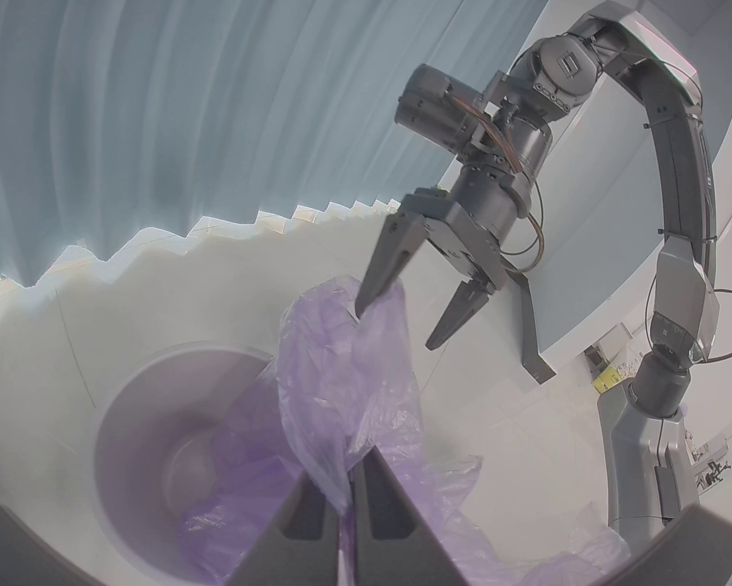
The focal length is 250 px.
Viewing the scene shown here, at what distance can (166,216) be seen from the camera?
54.5 centimetres

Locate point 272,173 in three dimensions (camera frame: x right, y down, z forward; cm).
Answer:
(-30.0, -39.8, 76.0)

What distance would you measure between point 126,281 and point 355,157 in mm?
943

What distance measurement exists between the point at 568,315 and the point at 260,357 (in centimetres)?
128.8

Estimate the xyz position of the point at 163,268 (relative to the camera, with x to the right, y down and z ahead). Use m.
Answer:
(-0.513, -0.071, 0.524)

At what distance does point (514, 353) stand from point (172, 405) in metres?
1.278

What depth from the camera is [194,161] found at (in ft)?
1.572

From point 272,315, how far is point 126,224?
1.466 feet

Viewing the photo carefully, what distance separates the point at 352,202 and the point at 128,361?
1.124 meters

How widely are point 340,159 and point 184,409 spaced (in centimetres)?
97.9

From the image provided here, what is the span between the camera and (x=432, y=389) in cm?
68.0

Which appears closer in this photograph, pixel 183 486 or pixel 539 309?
pixel 183 486

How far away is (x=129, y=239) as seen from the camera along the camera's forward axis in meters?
0.483

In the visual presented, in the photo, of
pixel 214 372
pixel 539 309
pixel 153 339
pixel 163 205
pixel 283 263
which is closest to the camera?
pixel 214 372

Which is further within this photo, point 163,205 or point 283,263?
point 283,263

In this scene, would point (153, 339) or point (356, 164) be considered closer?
point (153, 339)

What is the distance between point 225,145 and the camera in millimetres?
577

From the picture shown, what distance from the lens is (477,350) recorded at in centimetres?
94.3

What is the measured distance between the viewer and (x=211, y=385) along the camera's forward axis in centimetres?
25.9

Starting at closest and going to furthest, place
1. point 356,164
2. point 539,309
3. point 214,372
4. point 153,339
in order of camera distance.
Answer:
point 214,372, point 153,339, point 356,164, point 539,309

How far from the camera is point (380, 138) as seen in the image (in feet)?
3.379

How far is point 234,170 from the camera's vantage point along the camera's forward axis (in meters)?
0.636

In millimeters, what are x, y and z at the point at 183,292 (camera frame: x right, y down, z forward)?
(-431, -7, 512)
